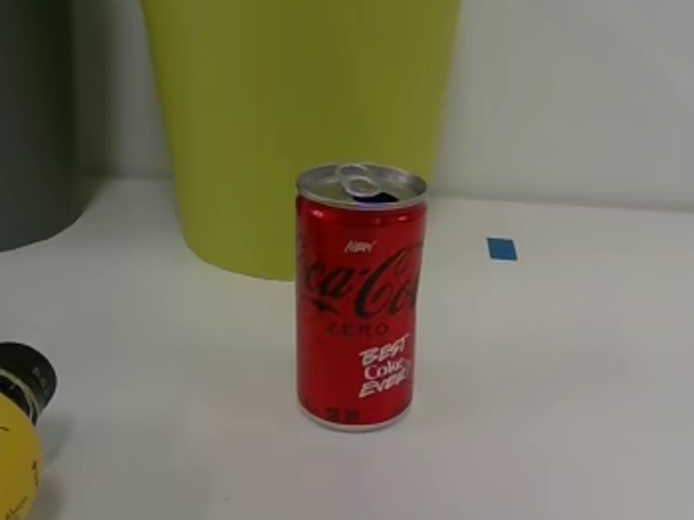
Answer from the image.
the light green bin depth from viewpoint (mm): 394
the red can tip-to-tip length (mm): 112
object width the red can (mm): 49
